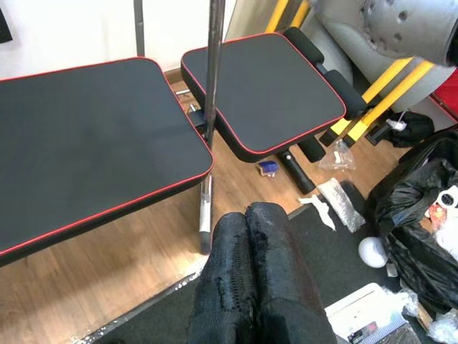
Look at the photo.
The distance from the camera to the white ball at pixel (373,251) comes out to 932 mm.
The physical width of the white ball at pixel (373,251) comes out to 76 mm.
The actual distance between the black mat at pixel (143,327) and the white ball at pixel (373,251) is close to 726 mm.
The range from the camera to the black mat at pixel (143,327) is 724 mm.
